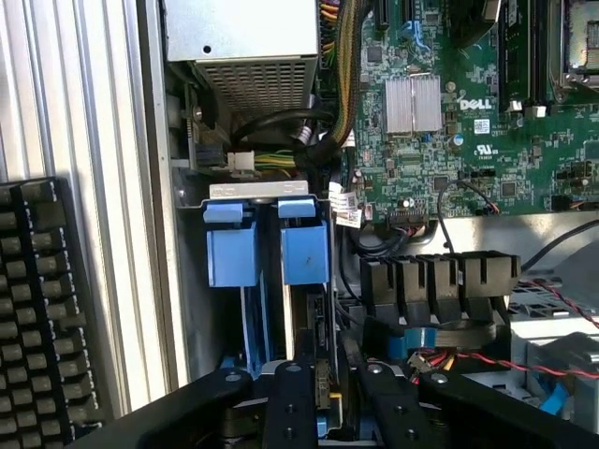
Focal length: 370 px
Prompt: Looking at the finned silver heatsink at pixel [413, 97], how wide is it?
a) 0.5 inches b) 0.3 inches c) 0.9 inches d) 1.8 inches
Response: d

Prompt: Give me the depth of the green motherboard.
a) 24.9 inches b) 17.4 inches c) 12.1 inches
Response: c

